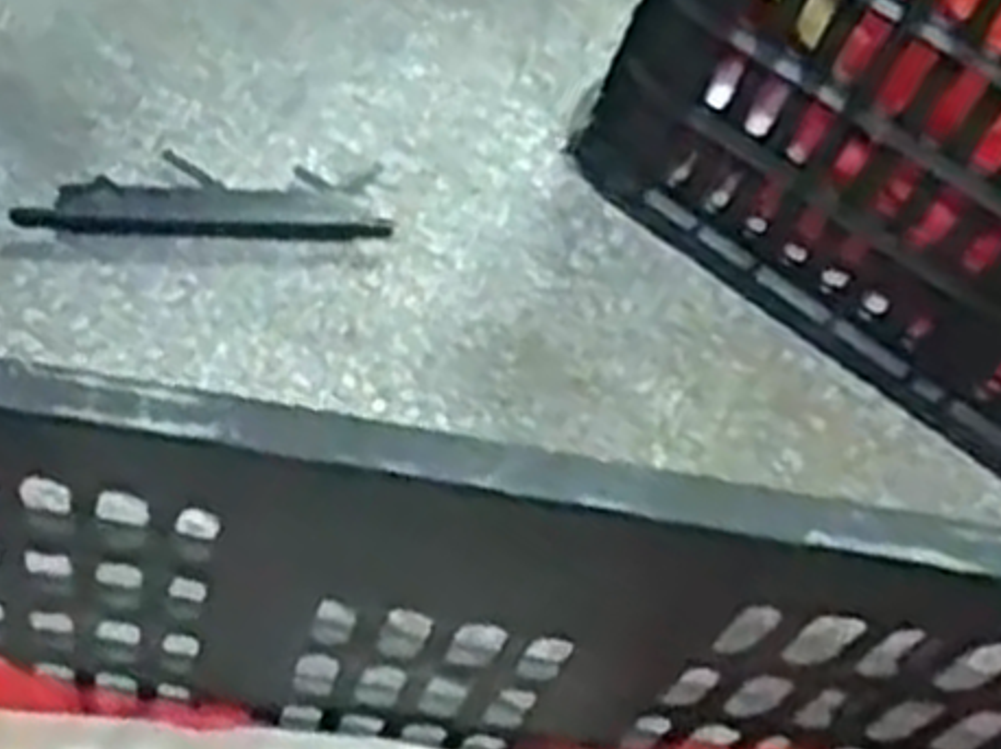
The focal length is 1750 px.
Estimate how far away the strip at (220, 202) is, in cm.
77.2
